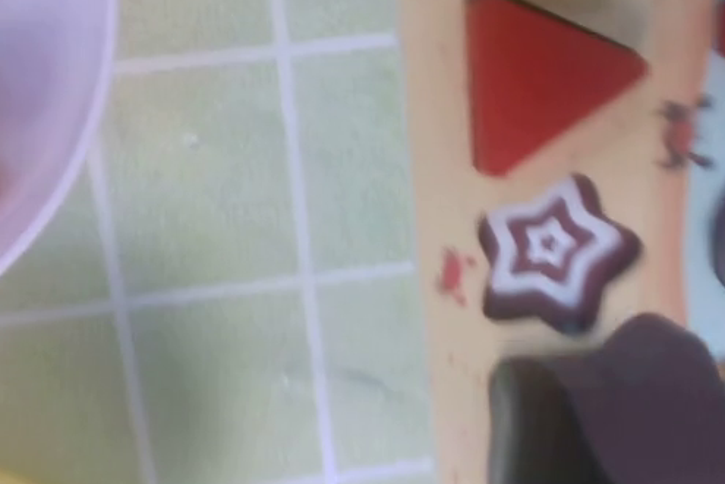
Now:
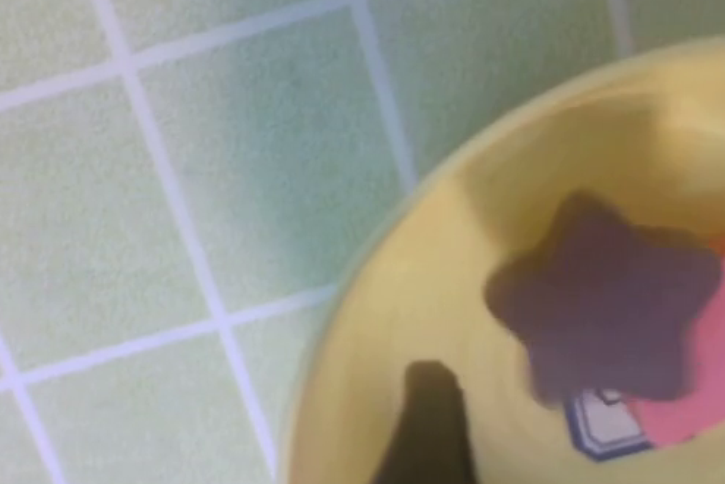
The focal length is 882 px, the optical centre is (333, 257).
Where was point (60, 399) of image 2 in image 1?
out of view
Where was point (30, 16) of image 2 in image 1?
out of view
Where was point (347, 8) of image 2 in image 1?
out of view
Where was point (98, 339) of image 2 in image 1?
out of view
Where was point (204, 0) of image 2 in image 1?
out of view
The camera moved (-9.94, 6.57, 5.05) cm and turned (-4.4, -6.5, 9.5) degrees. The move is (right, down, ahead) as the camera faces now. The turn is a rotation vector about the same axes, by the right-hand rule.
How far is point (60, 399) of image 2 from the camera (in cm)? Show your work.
In image 1: out of view, so can't triangulate
Estimated depth ~ 16.9 cm
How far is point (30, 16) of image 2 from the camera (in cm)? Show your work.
In image 1: out of view, so can't triangulate
Estimated depth ~ 15.1 cm
